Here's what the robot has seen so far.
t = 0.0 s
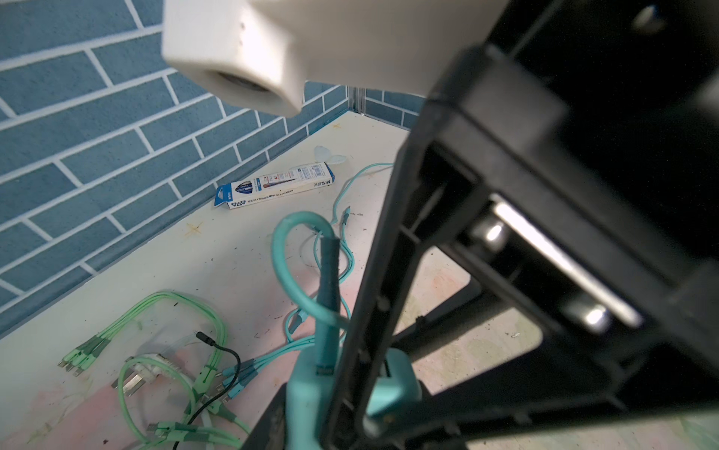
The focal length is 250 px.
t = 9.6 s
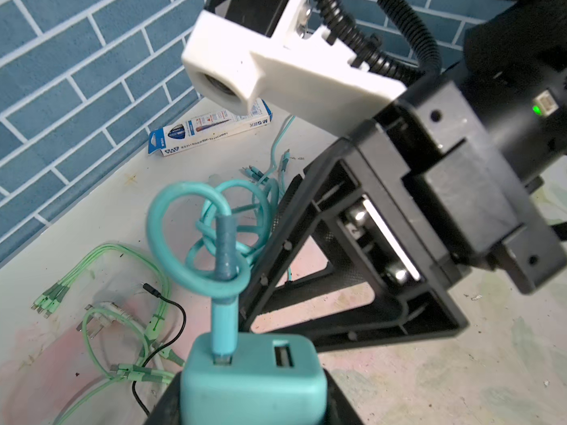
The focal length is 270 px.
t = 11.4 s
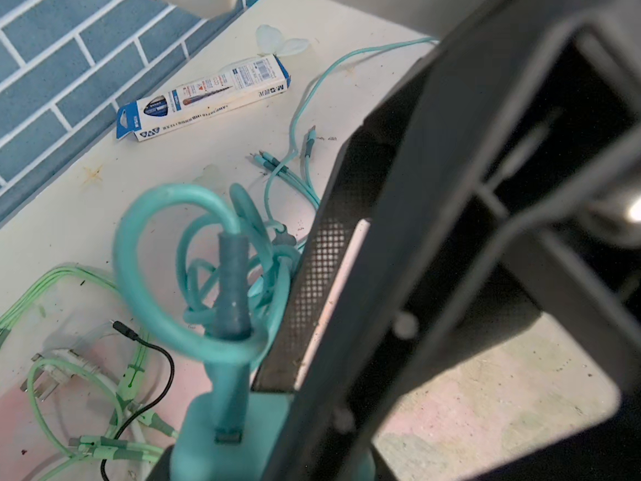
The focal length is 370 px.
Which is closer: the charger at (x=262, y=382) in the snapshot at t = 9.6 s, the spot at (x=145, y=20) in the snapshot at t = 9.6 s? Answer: The charger at (x=262, y=382) in the snapshot at t = 9.6 s
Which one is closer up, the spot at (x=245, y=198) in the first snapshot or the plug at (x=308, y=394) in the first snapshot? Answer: The plug at (x=308, y=394) in the first snapshot
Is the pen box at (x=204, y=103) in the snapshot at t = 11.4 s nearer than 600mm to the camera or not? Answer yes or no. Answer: Yes
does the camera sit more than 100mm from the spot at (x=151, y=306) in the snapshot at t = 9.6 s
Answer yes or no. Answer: Yes
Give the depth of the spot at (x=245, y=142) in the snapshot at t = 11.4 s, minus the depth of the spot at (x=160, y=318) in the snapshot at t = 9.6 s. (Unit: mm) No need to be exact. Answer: 121mm
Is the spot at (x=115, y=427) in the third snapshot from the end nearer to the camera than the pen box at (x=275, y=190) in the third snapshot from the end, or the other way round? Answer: The spot at (x=115, y=427) in the third snapshot from the end
